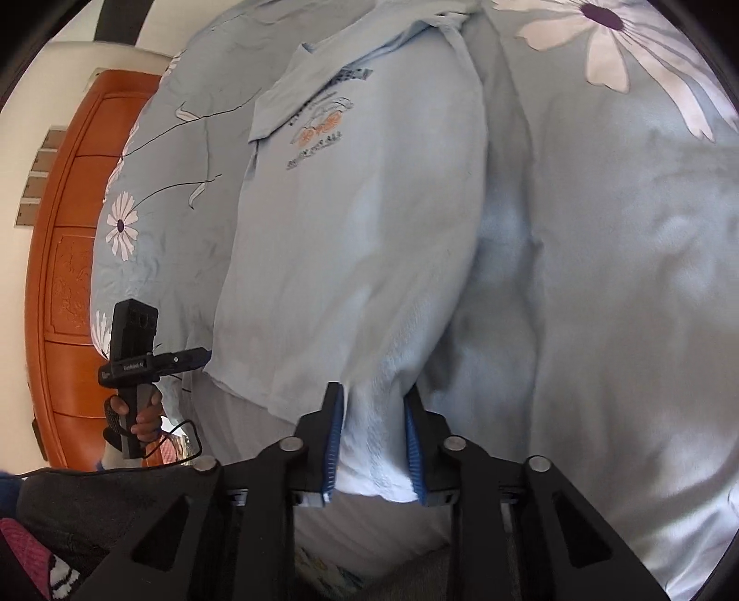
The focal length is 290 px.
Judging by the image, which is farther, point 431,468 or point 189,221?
point 189,221

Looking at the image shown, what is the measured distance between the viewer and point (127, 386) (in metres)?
0.23

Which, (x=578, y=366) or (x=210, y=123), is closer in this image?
(x=578, y=366)

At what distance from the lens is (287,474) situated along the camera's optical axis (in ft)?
0.23

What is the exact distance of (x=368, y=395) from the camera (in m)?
0.11

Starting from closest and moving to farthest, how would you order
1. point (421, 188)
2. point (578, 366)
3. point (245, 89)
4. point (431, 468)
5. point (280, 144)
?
point (431, 468), point (578, 366), point (421, 188), point (280, 144), point (245, 89)

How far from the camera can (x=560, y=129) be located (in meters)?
0.10

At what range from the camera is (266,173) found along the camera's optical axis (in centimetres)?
29.4

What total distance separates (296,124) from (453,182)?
23.6 cm

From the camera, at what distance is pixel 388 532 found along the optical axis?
0.523ft

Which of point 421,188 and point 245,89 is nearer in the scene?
point 421,188

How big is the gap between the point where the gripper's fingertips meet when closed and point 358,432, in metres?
0.02

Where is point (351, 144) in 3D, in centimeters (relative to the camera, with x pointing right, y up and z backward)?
(-1.3, 13.5, -19.5)

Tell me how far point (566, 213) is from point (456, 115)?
0.292 ft

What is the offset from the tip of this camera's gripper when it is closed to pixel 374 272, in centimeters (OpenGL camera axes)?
(0.3, 6.1, -3.0)

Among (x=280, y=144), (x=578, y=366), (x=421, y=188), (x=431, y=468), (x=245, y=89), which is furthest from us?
(x=245, y=89)

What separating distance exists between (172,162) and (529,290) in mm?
642

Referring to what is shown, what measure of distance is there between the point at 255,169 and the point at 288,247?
17.6 cm

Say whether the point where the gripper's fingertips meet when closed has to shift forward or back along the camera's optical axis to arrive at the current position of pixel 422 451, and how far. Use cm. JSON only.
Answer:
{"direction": "back", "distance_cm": 5.0}

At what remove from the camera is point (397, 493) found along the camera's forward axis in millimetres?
113

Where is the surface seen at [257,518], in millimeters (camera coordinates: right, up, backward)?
(-26, -47, -51)

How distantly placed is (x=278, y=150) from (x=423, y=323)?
289 millimetres

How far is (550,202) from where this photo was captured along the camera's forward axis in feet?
0.37

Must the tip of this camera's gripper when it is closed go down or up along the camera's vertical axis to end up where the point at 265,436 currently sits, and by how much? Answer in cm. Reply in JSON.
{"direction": "down", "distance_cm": 8.0}

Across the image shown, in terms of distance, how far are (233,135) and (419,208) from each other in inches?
18.66

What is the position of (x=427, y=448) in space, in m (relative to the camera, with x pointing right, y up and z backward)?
(0.019, -0.041, -0.081)

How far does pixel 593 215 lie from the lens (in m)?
0.10
